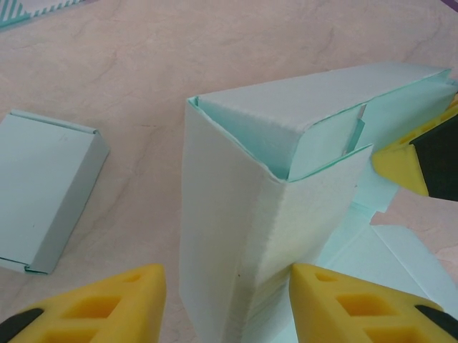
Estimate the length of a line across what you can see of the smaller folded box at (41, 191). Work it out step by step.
Actual size ~ 15.8 cm
Opposite edges: (23, 272), (58, 120)
Size in pixels = sqrt((58 - 23)**2 + (272 - 120)**2) = 156 px
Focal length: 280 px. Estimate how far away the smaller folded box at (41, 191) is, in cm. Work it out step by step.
Depth = focal length * actual size / size in pixels = 280 * 15.8 / 156 = 28.4 cm
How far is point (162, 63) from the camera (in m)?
0.407
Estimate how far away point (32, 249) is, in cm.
25.2
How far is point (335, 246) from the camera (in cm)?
18.9
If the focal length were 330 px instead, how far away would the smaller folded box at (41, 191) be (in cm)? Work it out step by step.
Depth = focal length * actual size / size in pixels = 330 * 15.8 / 156 = 33.4 cm
